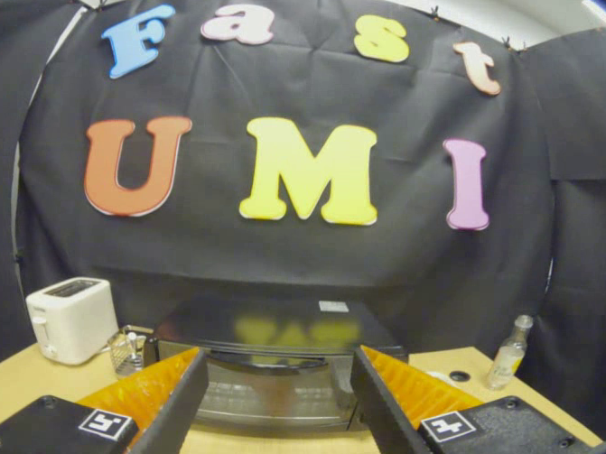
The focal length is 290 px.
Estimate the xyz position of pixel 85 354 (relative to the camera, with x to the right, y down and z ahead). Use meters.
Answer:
(-0.449, 0.298, 0.416)

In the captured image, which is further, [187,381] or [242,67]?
[242,67]

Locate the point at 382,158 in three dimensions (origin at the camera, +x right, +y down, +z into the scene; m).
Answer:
(0.217, -0.215, 0.752)

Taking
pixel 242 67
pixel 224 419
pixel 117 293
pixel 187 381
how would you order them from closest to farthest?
pixel 187 381
pixel 224 419
pixel 117 293
pixel 242 67

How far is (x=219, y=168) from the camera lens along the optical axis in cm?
69.3

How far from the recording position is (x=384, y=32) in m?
0.761

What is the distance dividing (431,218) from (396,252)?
0.477 feet

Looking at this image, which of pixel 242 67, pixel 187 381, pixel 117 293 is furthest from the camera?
pixel 242 67

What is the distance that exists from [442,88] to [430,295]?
742mm

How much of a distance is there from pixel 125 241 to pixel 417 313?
821 millimetres

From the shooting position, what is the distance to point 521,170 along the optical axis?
757mm

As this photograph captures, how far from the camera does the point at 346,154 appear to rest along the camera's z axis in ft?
2.430

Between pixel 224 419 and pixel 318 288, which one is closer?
pixel 224 419

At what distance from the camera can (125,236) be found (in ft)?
2.130

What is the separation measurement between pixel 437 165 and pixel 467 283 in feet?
1.320

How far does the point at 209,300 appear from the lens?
1.537ft

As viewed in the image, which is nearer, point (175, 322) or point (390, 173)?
point (175, 322)

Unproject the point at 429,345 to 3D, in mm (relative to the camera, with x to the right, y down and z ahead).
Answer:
(384, 397, 740)

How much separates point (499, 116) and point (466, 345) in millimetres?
880

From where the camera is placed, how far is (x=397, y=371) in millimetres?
111

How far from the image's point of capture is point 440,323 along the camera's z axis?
29.26 inches

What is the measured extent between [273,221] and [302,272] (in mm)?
160

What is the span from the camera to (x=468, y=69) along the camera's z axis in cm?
76.3
